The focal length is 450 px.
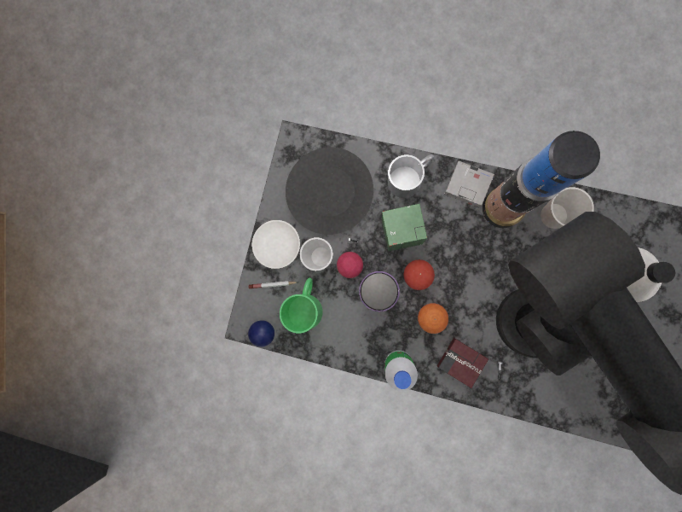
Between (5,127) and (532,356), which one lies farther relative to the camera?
(5,127)

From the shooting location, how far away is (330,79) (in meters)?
1.841

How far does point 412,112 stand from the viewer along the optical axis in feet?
5.902

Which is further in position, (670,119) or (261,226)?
(670,119)

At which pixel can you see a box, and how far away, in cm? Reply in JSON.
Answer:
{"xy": [469, 184], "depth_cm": 95.1}

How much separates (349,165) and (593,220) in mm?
546

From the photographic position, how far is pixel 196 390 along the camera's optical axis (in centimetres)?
178.8

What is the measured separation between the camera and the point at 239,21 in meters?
1.898

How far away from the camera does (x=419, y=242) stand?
3.026ft

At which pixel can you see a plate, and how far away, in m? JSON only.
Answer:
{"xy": [329, 190], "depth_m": 1.003}

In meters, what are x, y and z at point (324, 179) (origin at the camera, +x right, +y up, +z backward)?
(-0.037, 0.171, -1.006)

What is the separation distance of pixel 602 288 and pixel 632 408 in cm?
19.5

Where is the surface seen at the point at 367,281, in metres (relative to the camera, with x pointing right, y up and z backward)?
(0.051, -0.048, -0.856)

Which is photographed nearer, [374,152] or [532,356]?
[532,356]

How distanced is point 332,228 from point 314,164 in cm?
15.1

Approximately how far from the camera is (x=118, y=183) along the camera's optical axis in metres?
1.888

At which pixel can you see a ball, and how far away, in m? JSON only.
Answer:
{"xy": [349, 264], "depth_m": 0.932}

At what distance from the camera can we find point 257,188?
1.832m

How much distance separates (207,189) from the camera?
1.851m

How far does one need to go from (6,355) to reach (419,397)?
1.706 m
